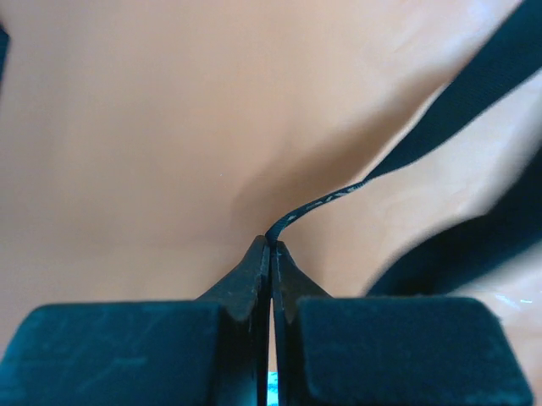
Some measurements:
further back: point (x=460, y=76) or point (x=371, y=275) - Point (x=371, y=275)
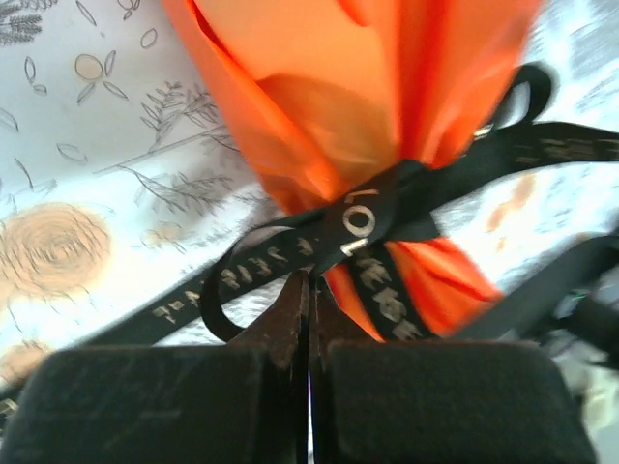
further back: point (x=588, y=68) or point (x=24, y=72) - Point (x=588, y=68)
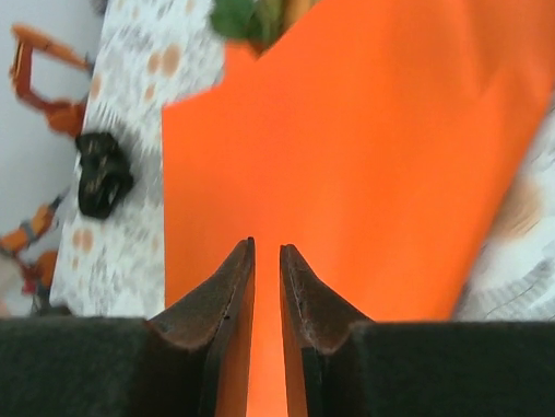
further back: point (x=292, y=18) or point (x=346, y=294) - Point (x=292, y=18)
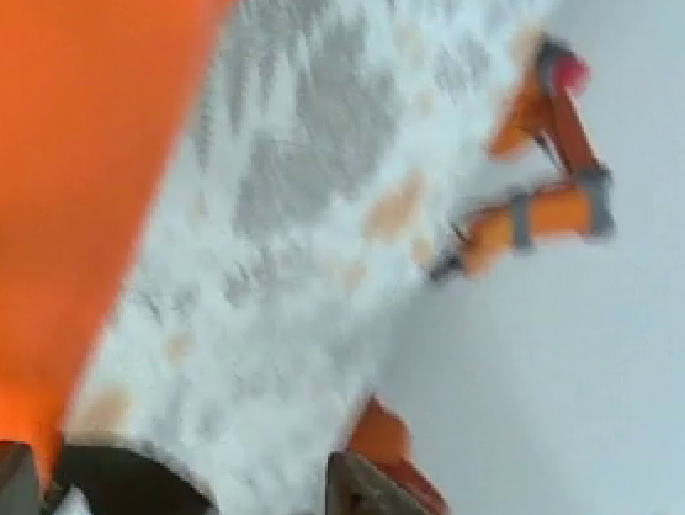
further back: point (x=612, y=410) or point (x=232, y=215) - Point (x=612, y=410)
